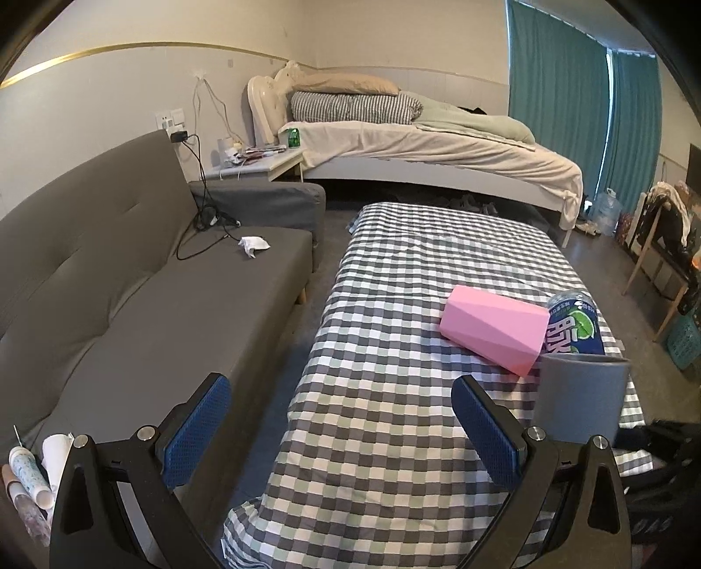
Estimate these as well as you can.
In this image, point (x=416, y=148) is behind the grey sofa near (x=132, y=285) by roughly 0.64 m.
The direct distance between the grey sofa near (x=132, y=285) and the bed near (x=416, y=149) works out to 1.48 m.
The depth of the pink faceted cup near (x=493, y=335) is 0.21 m.
